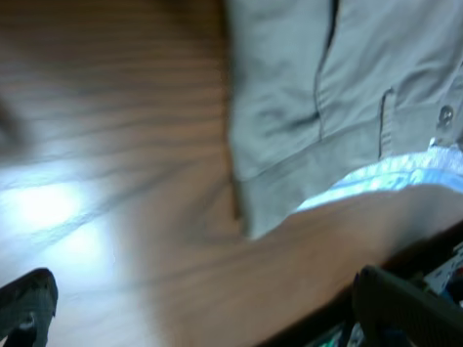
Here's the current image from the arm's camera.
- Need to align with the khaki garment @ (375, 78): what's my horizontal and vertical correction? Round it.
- right by 11 centimeters, then up by 4 centimeters
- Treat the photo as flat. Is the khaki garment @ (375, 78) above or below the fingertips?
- above
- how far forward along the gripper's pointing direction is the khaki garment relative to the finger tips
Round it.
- ~14 centimeters
